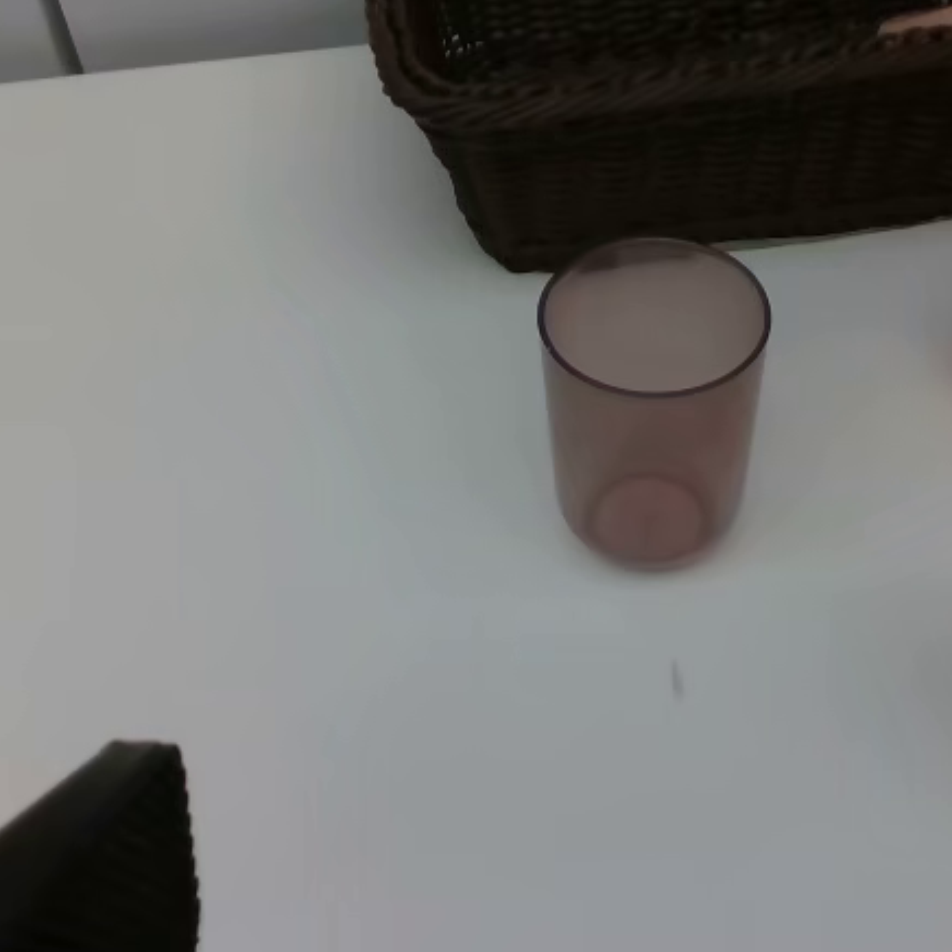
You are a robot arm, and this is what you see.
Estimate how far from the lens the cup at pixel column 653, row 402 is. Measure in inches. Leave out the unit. 14.8
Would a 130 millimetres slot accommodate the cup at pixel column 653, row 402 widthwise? yes
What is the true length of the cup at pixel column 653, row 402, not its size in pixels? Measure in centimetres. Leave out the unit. 11.2
